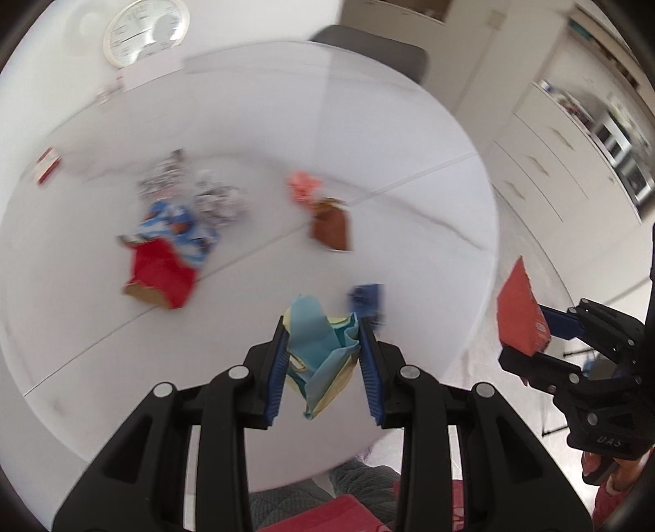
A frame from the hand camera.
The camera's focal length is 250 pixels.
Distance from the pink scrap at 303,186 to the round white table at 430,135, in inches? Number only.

13.3

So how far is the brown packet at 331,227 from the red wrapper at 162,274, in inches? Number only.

7.7

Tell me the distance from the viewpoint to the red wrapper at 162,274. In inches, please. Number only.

9.0

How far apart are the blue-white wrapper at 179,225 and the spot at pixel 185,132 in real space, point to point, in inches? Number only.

9.6

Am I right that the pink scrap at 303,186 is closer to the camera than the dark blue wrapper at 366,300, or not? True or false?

false

